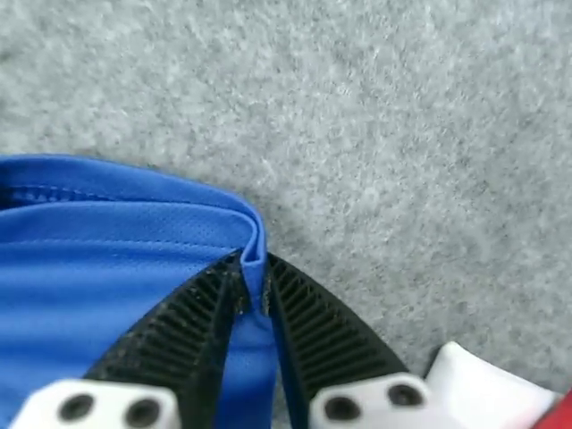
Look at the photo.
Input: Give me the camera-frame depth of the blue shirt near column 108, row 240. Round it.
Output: It's roughly 12 cm from the lens.
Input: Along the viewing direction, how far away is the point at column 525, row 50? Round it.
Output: Somewhere near 13 cm.
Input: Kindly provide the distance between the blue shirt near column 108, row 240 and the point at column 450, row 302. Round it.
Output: About 11 cm.
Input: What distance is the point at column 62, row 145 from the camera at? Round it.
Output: The camera is 12 cm from the point at column 62, row 145.
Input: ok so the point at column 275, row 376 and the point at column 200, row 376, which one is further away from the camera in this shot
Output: The more distant is the point at column 275, row 376.
